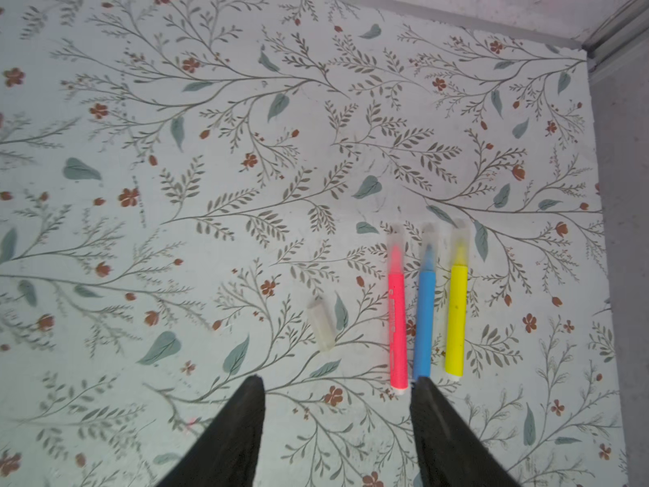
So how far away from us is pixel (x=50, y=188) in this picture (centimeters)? approximately 24.3cm
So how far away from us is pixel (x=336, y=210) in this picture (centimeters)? approximately 26.4cm
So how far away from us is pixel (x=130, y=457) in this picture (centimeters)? approximately 22.4cm
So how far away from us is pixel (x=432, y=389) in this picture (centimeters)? approximately 8.2cm
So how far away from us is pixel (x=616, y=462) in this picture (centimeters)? approximately 25.8cm
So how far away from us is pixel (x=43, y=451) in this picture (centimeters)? approximately 22.0cm
